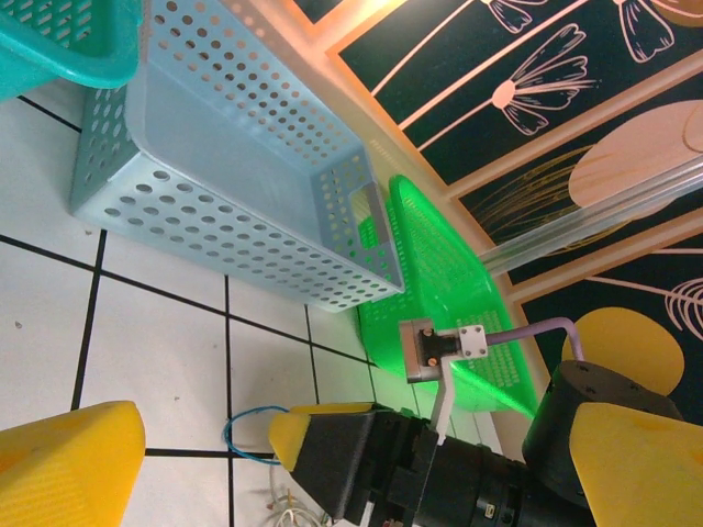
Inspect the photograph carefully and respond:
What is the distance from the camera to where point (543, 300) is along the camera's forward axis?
33.54 inches

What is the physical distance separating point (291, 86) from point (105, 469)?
413 mm

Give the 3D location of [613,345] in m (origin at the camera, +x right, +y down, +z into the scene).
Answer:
(0.464, 0.139, 0.757)

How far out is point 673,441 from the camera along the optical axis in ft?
0.24

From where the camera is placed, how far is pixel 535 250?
0.88m

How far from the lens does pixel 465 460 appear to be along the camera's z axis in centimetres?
25.2

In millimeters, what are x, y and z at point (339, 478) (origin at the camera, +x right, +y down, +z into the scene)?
(-5, 118, 241)

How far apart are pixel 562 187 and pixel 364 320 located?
0.50 meters

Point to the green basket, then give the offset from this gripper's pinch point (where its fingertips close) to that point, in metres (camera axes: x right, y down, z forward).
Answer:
(439, 264), offset (0.144, -0.037, 0.607)

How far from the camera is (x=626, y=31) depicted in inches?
20.49

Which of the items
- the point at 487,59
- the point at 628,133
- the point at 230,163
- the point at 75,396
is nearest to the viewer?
the point at 75,396

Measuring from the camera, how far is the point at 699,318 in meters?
0.70

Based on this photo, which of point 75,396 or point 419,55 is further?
point 419,55

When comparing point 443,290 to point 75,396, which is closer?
point 75,396

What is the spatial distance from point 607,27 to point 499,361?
484 mm

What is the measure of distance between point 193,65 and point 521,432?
2.510 ft

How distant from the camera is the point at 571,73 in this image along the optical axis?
0.56 metres

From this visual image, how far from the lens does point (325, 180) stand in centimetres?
52.8
